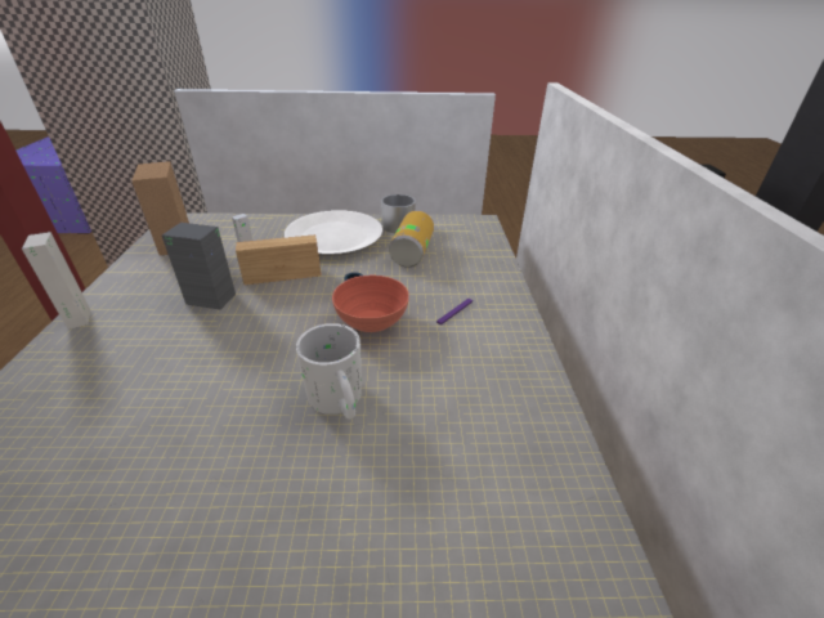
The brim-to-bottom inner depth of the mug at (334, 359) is 8.1 cm.
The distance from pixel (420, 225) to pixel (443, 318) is 22.5 cm.
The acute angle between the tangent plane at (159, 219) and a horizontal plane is 90°.
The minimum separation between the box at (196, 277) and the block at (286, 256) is 2.9 cm.
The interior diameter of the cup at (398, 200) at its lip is 6.7 cm.
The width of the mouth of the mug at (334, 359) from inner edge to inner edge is 6.7 cm.
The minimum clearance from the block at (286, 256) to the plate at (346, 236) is 2.6 cm.
